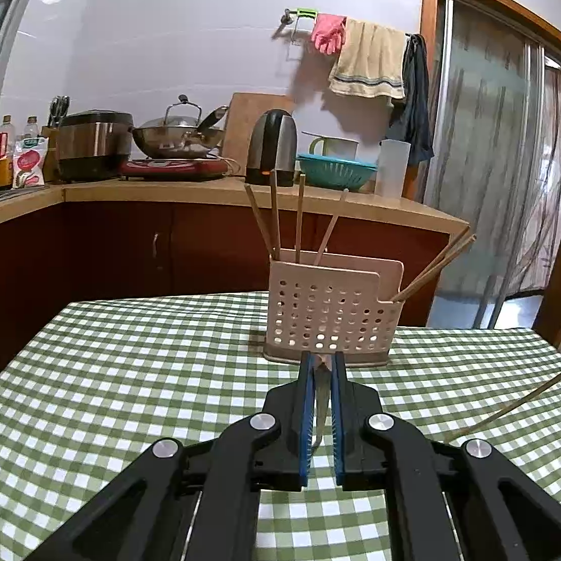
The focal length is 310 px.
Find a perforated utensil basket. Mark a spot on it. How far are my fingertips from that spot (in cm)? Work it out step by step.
Where the fingertips would meet: pixel (322, 365), depth ≈ 13.1 cm
Perforated utensil basket: pixel (333, 306), depth ≈ 39.6 cm
Ahead = object depth − fingertip depth = 39.6 − 13.1 = 26.5 cm
Right of the fingertips ≈ 1.3 cm
Down from the fingertips ≈ -0.7 cm
Straight-line distance = √(ahead² + right² + down²) = √(26.5² + 1.3² + (-0.7)²) = 26.5 cm
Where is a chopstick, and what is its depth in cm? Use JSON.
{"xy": [428, 274], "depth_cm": 38.7}
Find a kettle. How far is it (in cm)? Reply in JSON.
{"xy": [273, 139], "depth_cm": 78.8}
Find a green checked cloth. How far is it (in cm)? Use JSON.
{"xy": [114, 377], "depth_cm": 32.0}
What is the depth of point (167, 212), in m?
0.690
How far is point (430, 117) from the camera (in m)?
1.288
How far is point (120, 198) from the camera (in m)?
0.647
